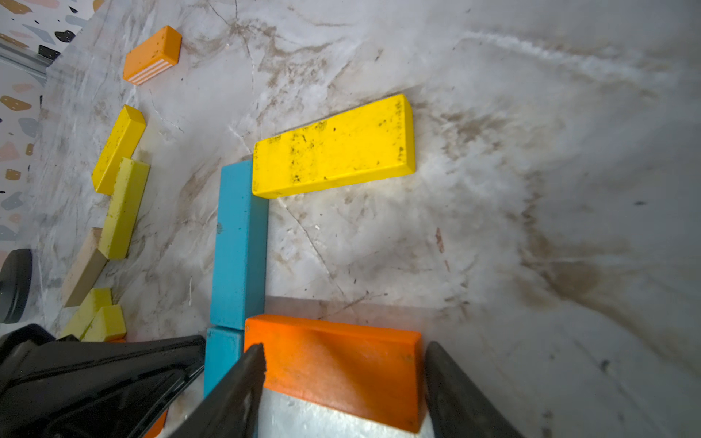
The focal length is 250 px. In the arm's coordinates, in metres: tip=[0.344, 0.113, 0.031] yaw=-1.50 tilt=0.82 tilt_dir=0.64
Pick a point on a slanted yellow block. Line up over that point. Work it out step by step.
Slanted yellow block: at (130, 184)
Spot straight below the gripper: (349, 355)
Error right in the image ≈ -0.232 m
Error up in the image ≈ 0.103 m
Image right, in the arm's axes = (cos(yaw), sin(yaw)) = (cos(-1.50), sin(-1.50)) = (0.071, -0.997)
Image up, in the arm's axes = (-sin(yaw), cos(yaw)) = (0.997, 0.071)
Move = error right × image right + error up × image up = -0.232 × (0.071, -0.997) + 0.103 × (0.997, 0.071) = (0.086, 0.239) m
Target = tip + move = (0.344, 0.113) + (0.086, 0.239) = (0.430, 0.352) m
Length of the move = √(0.086² + 0.239²) = 0.254 m
Lined up before moving (within 0.02 m)? 0.254 ≥ 0.02, so no
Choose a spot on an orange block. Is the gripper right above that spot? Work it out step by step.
Orange block: at (154, 55)
Spot straight below the gripper: (349, 355)
Error right in the image ≈ -0.206 m
Error up in the image ≈ 0.216 m
Image right, in the arm's axes = (cos(yaw), sin(yaw)) = (cos(-1.50), sin(-1.50)) = (0.071, -0.997)
Image up, in the arm's axes = (-sin(yaw), cos(yaw)) = (0.997, 0.071)
Move = error right × image right + error up × image up = -0.206 × (0.071, -0.997) + 0.216 × (0.997, 0.071) = (0.201, 0.221) m
Target = tip + move = (0.344, 0.113) + (0.201, 0.221) = (0.545, 0.334) m
Length of the move = √(0.201² + 0.221²) = 0.299 m
Lined up (within 0.02 m)? 0.299 ≥ 0.02, so no
